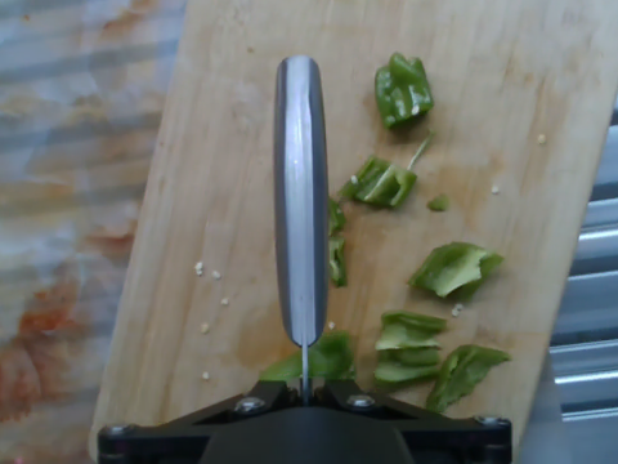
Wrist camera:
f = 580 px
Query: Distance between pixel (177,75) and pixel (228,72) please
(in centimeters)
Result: 2.9 centimeters.
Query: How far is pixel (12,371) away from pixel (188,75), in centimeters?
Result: 21.4 centimeters.
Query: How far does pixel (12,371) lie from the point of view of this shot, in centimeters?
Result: 36.7 centimeters.
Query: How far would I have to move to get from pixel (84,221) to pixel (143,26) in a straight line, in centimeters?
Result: 12.1 centimeters.
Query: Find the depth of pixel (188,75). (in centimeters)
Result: 32.6 centimeters.
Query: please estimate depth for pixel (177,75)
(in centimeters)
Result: 32.7 centimeters.
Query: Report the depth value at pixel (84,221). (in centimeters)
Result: 35.5 centimeters.
